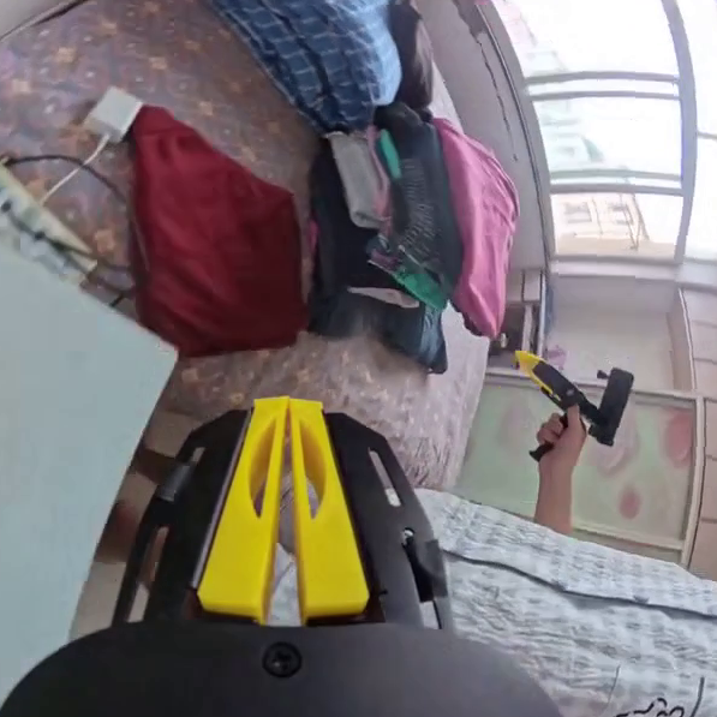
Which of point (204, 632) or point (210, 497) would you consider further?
point (210, 497)

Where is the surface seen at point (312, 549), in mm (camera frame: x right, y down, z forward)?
(-9, 42, 66)

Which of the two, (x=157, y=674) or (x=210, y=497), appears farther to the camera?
(x=210, y=497)

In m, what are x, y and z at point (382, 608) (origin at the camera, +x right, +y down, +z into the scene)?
(0.007, 0.049, 0.056)

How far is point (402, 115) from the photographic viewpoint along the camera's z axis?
1.674ft

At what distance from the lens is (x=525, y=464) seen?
212.8cm

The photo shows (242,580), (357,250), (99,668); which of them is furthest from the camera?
(357,250)

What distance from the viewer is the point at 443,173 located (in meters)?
0.50

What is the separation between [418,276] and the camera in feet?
1.80

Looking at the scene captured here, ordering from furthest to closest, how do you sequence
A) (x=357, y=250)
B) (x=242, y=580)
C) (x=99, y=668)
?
(x=357, y=250) → (x=242, y=580) → (x=99, y=668)

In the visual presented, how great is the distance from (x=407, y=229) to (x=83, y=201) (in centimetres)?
43.3

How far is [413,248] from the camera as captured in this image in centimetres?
51.3

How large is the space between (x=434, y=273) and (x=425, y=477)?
89.5 centimetres

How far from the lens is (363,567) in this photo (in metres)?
0.07

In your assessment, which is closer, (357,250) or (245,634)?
(245,634)

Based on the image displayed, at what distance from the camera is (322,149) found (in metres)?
0.60

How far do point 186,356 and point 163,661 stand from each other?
0.43 m

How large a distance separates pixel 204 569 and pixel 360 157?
631 millimetres

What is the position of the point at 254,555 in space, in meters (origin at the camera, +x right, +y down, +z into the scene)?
(-0.021, 0.042, 0.062)

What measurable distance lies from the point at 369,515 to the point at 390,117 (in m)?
0.64

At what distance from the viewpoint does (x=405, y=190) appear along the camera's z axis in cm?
50.0

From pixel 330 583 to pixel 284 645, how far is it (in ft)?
0.06

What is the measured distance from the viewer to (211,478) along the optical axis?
78 millimetres
